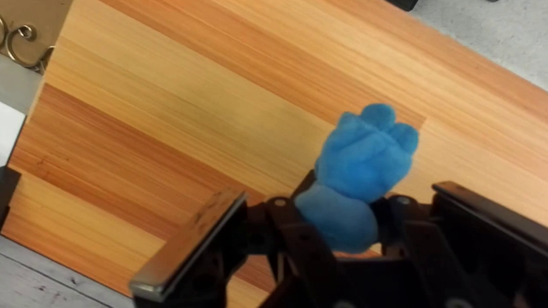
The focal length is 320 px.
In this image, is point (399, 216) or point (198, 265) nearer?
point (198, 265)

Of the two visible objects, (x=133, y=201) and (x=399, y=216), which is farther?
(x=133, y=201)

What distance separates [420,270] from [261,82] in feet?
0.472

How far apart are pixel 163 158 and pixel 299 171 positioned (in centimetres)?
8.8

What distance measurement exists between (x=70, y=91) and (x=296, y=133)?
0.147 m

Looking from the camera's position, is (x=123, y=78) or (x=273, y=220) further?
(x=123, y=78)

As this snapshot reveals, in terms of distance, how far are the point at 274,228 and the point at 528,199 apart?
183 mm

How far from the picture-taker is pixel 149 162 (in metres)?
0.206

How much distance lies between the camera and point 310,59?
0.192 meters

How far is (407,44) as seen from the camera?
188 mm

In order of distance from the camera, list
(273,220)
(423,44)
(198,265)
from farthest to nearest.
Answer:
(423,44) → (273,220) → (198,265)

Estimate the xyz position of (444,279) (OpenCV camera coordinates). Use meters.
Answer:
(0.041, 0.030, 0.077)

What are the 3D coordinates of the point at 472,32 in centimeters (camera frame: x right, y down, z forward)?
(47.4, -29.1, 75.7)

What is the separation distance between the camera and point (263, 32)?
7.53 inches

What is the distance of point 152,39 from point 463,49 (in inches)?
7.37

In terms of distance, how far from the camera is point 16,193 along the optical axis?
216 millimetres

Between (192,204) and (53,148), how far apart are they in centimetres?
9.9

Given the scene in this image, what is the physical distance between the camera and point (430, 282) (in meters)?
0.075

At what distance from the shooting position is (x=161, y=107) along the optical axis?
0.660ft

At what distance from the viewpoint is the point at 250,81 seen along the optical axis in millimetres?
196

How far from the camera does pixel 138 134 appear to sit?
204 millimetres

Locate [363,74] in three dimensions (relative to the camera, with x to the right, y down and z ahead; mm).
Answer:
(54, -48, 192)

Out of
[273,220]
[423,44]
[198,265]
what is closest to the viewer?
[198,265]
